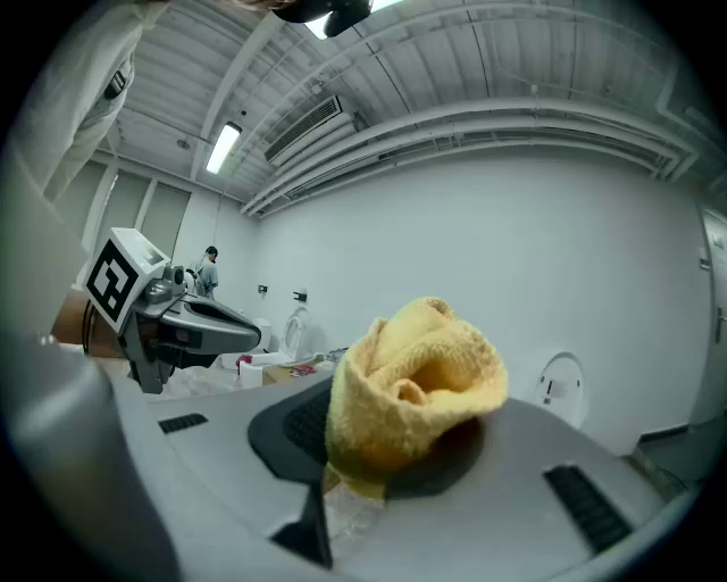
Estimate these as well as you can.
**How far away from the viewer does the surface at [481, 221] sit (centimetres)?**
About 104.7 cm

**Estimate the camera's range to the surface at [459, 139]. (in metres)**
About 1.041 m

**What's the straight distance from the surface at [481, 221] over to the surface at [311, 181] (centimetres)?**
About 209.2 cm

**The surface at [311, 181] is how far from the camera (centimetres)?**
About 205.5 cm

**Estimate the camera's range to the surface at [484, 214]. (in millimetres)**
About 1035 mm

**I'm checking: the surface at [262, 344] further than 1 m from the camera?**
Yes

